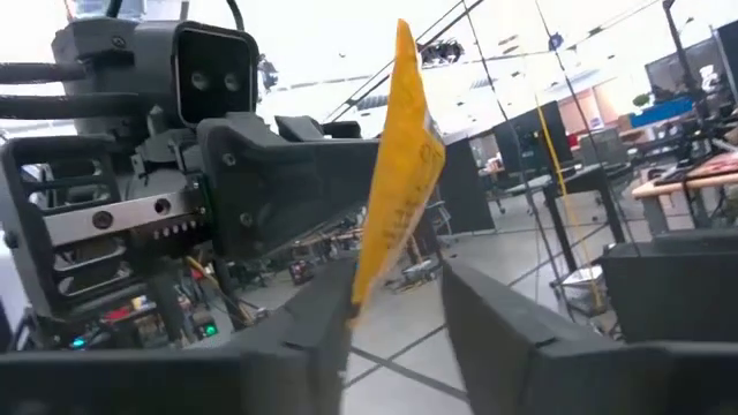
**Question:** How far from the tips of my gripper is the sachet at (397, 173)?
A: 0.031 meters B: 0.016 meters
**Answer:** A

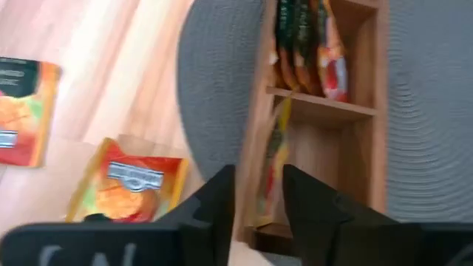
**Question:** How far from the tips of my gripper is the orange sachet at (273, 158)?
**Answer:** 0.017 meters

